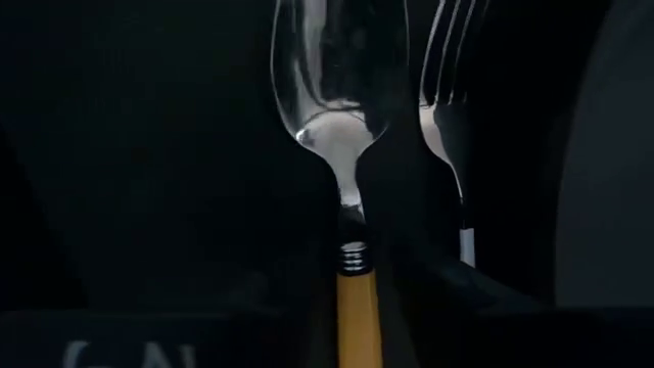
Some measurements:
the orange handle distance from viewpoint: 10.2 cm
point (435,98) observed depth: 10.5 cm
